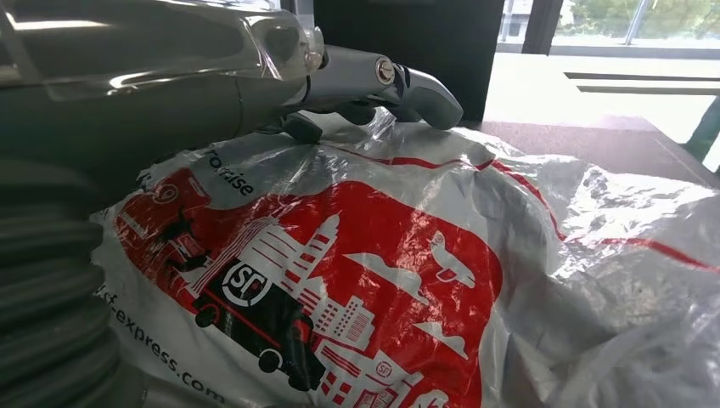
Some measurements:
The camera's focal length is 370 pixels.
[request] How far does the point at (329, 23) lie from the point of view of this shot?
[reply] 30.6 centimeters.
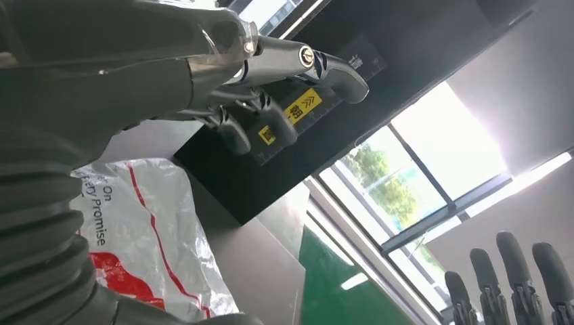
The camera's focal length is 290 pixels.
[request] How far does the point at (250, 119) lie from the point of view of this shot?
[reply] 39.9 centimeters.
